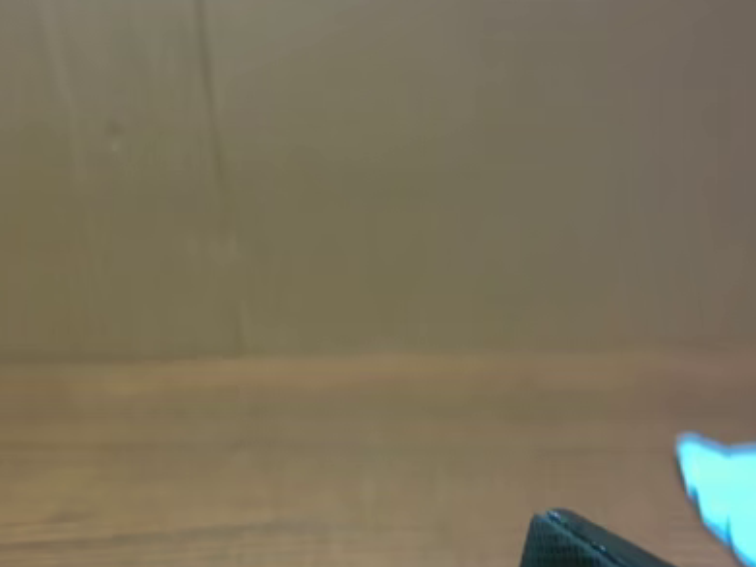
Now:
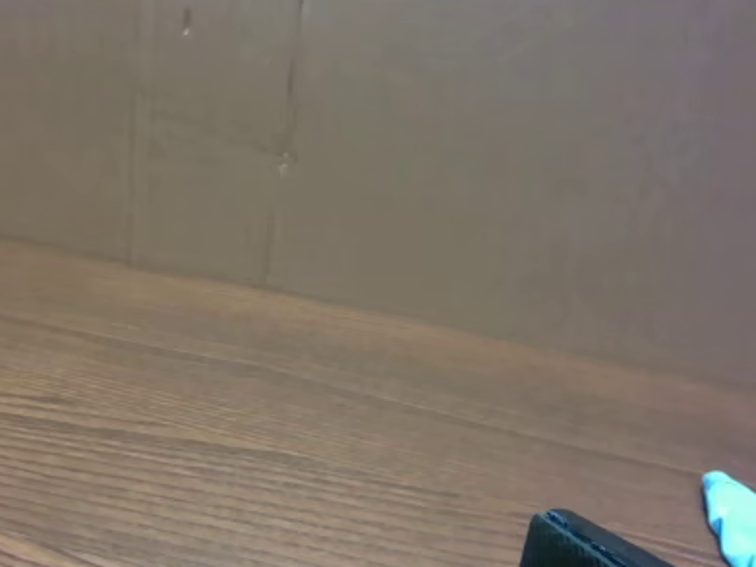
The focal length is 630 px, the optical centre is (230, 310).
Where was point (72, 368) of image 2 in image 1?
[76, 482]
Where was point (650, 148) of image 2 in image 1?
[557, 153]
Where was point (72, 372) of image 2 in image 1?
[77, 486]
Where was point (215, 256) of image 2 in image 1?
[190, 336]
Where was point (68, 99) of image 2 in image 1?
[22, 225]
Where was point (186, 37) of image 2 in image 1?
[116, 148]
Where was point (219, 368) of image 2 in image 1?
[213, 448]
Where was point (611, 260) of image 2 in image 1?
[552, 259]
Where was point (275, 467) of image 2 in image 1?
[280, 537]
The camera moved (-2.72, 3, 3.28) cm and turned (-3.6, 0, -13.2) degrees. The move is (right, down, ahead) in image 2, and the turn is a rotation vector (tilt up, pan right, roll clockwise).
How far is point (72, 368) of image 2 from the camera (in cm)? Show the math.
Match in image 1: (76, 482)
Lens distortion: small
Corrected for the turn = (76, 482) rotated by (3.6, 0, 13.2) degrees = (48, 402)
Disparity in y = 402 - 368 = 34 px
Pixels from centre = 402 - 310 = 92 px
Depth = (focal length * move down - pixels from centre * move ahead) / disparity = (630 * 3 - 92 * 3.28) / 34 = (1890 - 301.76) / 34 = 1588.24 / 34 = 46.7 cm
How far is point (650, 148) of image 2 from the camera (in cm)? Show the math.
Match in image 1: (557, 153)
Lens distortion: small
Corrected for the turn = (557, 153) rotated by (3.6, 0, 13.2) degrees = (594, 191)
Disparity in x = 594 - 650 = -56 px
Pixels from centre = 594 - 230 = 364 px
Depth = (focal length * move right - pixels from centre * move ahead) / disparity = (630 * (-2.72) - 364 * 3.28) / (-56) = (-1713.6 - 1193.92) / (-56) = -2907.52 / (-56) = 51.9 cm
